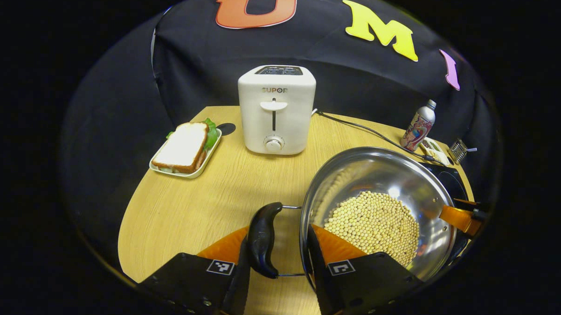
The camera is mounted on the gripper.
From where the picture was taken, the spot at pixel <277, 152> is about 27cm away.
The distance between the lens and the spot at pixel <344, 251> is 8cm.
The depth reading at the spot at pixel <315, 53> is 37cm.
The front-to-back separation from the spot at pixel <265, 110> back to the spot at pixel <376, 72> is 17cm.
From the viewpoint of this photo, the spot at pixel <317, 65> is 41cm away.
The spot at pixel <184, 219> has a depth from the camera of 17cm.
